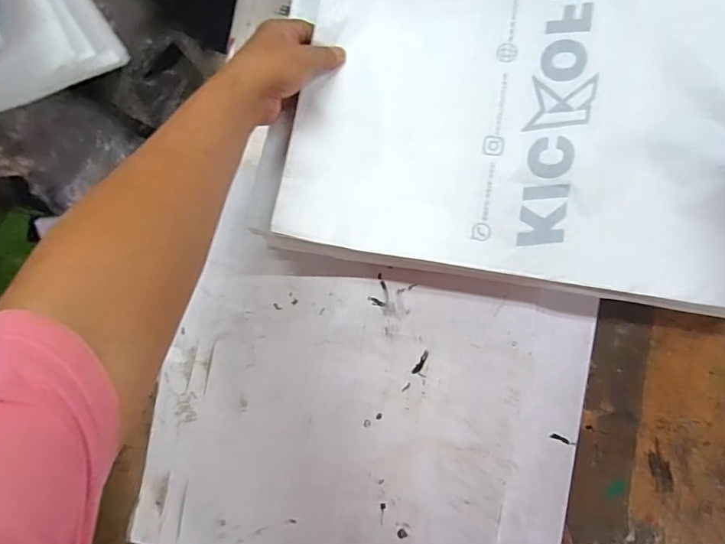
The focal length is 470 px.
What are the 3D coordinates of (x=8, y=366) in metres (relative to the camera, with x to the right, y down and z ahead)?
(-0.157, 0.042, 0.233)

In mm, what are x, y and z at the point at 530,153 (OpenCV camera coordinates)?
(168, -118, 443)

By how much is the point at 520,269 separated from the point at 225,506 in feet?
1.329

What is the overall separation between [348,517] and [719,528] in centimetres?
39.2

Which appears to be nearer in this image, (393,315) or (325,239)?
(325,239)

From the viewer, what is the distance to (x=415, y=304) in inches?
20.03

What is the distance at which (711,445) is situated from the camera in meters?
0.455

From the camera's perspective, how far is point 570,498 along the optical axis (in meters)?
0.478

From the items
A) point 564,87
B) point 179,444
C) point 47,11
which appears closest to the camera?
point 47,11

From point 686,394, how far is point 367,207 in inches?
15.46

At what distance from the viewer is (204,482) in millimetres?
544

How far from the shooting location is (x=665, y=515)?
1.506 feet

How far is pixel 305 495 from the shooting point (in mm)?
519

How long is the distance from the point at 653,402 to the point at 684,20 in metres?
0.401

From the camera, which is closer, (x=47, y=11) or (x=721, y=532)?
(x=47, y=11)

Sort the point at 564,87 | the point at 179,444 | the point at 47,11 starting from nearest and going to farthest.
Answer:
the point at 47,11, the point at 564,87, the point at 179,444

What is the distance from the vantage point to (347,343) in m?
0.518

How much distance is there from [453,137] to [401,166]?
6.2 cm

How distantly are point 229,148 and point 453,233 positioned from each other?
8.52 inches

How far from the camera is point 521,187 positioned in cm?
44.3

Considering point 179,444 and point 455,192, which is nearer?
point 455,192

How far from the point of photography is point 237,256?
541mm

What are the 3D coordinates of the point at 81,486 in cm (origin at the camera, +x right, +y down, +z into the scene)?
(-12.7, 9.8, 23.4)
